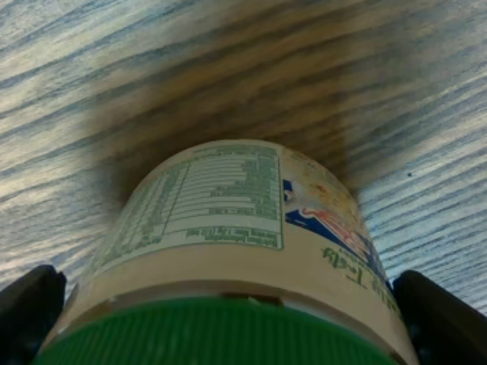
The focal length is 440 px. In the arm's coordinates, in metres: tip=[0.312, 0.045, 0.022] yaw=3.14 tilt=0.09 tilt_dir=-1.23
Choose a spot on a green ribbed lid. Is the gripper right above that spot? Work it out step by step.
Green ribbed lid: pixel (197, 335)
Where the gripper would land: (240, 216)
Error right in the picture ≈ -0.004 m
Error up in the picture ≈ 0.021 m (measured in the arm's xy plane; from this camera angle, the point appears below the landing spot)
Picture right, in the arm's axes = (cos(yaw), sin(yaw)) = (cos(3.14), sin(3.14)) = (-1.000, 0.002)
Picture up, in the arm's axes = (-sin(yaw), cos(yaw)) = (-0.002, -1.000)
Move = error right × picture right + error up × picture up = -0.004 × (-1.000, 0.002) + 0.021 × (-0.002, -1.000) = (0.004, -0.021) m
Target = tip + move = (0.312, 0.045) + (0.004, -0.021) = (0.316, 0.024) m
Distance to move = √(0.004² + (-0.021)²) = 0.021 m
Lined up (within 0.02 m)? 0.021 ≥ 0.02, so no
